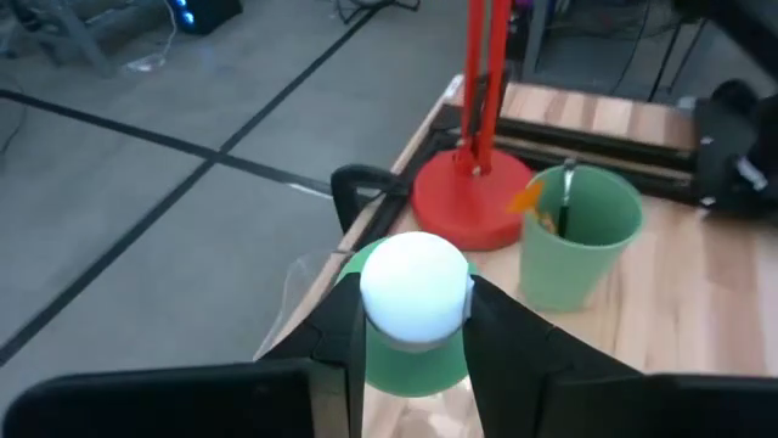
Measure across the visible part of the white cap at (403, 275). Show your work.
True size ≈ 2.7 cm
Opposite edges: (375, 247), (457, 329)
Size in the image = √((457 - 375)² + (329 - 247)²) = 116 px
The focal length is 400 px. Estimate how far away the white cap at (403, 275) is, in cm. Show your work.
Depth = focal length · true size / size in the image = 400 · 2.7 / 116 = 9.3 cm
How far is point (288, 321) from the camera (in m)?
0.378
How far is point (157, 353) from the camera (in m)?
1.269
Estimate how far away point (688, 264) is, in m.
0.390
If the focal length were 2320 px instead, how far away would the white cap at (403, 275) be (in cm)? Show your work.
Depth = focal length · true size / size in the image = 2320 · 2.7 / 116 = 54.0 cm
